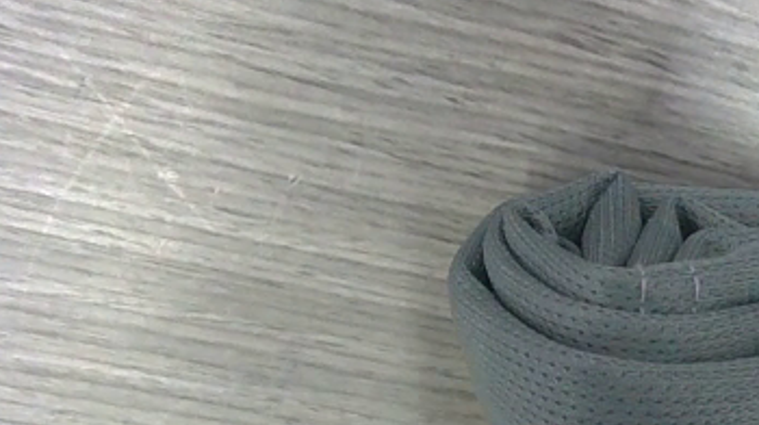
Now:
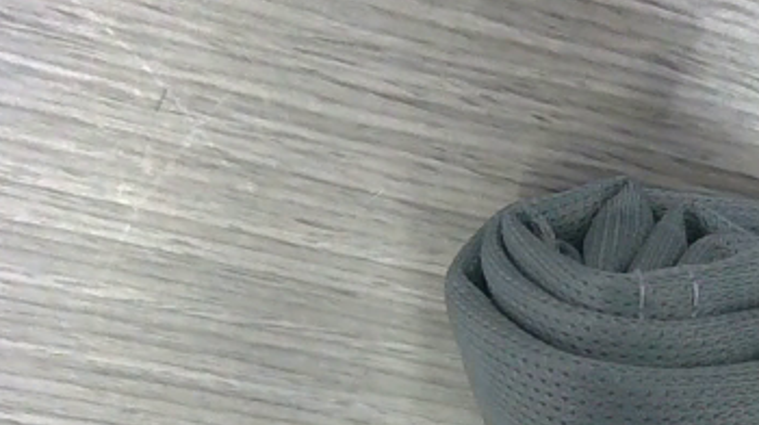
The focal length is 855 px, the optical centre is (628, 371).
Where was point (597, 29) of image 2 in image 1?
[582, 29]
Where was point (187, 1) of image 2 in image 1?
[181, 8]
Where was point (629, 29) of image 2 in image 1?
[613, 29]
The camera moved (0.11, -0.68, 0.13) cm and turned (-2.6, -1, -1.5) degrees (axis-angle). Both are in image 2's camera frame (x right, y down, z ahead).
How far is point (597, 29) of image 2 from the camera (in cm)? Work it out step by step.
In image 1: (582, 29)
Lens distortion: small
Without the rotation = (582, 29) rotated by (2.6, 1, 1.5) degrees = (606, -18)
Shift in y = -18 - 29 = -47 px
Pixels from centre = -18 - 371 = -389 px
Depth = (focal length * move down - pixels from centre * move ahead) / shift = (855 * (-0.68) - (-389) * 0.13) / (-47) = (-581.4 - (-50.57)) / (-47) = -530.83 / (-47) = 11.3 cm
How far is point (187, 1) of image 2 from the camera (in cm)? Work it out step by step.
In image 1: (181, 8)
Lens distortion: small
Without the rotation = (181, 8) rotated by (2.6, 1, 1.5) degrees = (201, -47)
Shift in y = -47 - 1 = -48 px
Pixels from centre = -47 - 371 = -418 px
Depth = (focal length * move down - pixels from centre * move ahead) / shift = (855 * (-0.68) - (-418) * 0.13) / (-48) = (-581.4 - (-54.34)) / (-48) = -527.06 / (-48) = 11.0 cm
